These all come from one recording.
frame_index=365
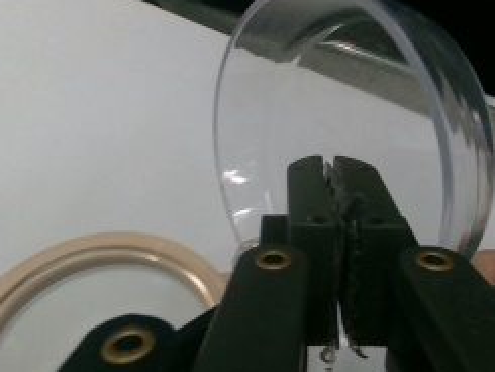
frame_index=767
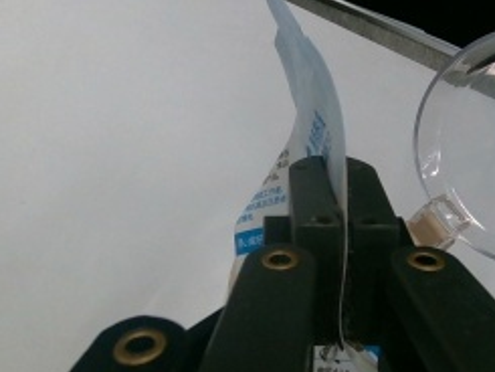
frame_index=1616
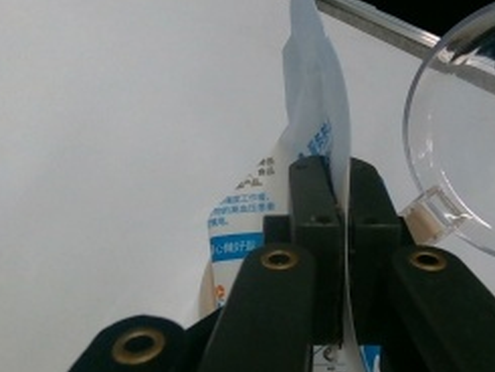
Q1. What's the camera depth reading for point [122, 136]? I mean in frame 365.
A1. 305 mm.

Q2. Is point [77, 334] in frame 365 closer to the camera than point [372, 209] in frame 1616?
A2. No.

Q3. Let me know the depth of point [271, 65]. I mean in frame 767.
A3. 352 mm.

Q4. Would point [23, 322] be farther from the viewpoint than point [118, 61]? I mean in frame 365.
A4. No.

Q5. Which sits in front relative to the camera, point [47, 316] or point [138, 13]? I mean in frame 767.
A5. Point [47, 316].

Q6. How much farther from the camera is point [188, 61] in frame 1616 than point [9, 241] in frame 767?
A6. 59 mm.

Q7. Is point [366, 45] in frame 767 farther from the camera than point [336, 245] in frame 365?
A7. Yes.

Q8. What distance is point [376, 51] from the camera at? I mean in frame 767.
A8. 382 mm.

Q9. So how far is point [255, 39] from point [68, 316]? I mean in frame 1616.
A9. 230 mm.

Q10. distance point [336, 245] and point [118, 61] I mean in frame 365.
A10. 312 mm.

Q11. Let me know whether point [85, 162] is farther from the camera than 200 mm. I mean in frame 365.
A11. Yes.

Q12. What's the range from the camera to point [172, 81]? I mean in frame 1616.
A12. 296 mm.

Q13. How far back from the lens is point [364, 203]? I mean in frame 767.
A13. 94 mm.

